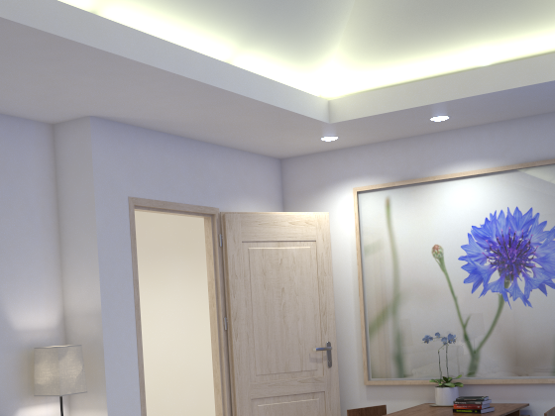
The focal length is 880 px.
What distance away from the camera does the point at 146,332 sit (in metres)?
7.55

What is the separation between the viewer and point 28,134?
5.14m

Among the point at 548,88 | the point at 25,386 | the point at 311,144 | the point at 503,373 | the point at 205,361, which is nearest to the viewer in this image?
the point at 25,386

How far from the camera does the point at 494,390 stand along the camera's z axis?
5903 mm

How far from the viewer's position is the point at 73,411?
5096mm

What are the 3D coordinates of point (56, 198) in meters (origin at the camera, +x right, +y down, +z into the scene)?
(-1.32, -0.05, 5.27)

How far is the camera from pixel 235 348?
6.01 meters

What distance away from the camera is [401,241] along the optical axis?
634cm

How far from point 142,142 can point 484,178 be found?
2.31 metres

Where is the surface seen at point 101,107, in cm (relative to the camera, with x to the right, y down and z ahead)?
(-98, -55, 500)

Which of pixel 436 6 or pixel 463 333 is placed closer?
pixel 436 6

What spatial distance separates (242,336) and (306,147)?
4.85ft

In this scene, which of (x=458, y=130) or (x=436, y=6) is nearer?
(x=436, y=6)

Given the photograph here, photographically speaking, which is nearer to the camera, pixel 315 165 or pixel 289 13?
pixel 289 13

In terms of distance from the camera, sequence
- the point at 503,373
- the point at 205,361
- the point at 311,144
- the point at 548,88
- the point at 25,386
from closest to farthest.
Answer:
the point at 25,386 → the point at 548,88 → the point at 503,373 → the point at 311,144 → the point at 205,361

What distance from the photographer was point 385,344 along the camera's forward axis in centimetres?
634

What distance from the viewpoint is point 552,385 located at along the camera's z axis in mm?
5704

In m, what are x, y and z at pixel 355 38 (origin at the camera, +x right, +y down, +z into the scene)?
(0.47, -1.01, 5.48)

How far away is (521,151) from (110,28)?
3063 millimetres

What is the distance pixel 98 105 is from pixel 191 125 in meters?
0.78

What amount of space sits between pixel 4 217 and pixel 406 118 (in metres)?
2.58

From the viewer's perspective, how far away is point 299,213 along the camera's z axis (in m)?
6.43

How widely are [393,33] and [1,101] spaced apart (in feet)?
7.51
